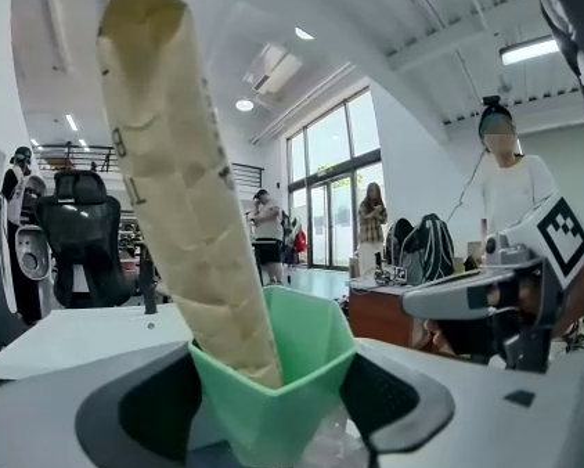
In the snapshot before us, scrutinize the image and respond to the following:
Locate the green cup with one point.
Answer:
(276, 387)

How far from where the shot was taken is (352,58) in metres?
1.506

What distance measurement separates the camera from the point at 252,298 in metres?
0.074

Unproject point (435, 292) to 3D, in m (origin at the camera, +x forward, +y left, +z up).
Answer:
(0.162, -0.126, -0.050)

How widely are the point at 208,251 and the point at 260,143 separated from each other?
25.095 feet

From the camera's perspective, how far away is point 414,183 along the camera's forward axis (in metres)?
3.353

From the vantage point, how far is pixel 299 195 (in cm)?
617.5

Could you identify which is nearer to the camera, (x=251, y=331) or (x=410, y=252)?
(x=251, y=331)

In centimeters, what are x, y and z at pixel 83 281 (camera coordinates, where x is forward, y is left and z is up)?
(77.4, 108.2, -24.8)

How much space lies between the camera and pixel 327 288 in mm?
3321

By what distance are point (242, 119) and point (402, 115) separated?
16.461ft

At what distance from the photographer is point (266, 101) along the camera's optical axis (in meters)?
5.599

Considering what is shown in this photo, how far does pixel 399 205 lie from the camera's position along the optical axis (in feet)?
11.735

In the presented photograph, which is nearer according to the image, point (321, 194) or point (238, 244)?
point (238, 244)

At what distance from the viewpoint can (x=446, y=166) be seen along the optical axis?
2.928 metres

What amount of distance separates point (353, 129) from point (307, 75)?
191.4 centimetres

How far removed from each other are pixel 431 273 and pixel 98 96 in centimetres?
773.1

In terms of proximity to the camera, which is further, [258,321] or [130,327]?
[130,327]
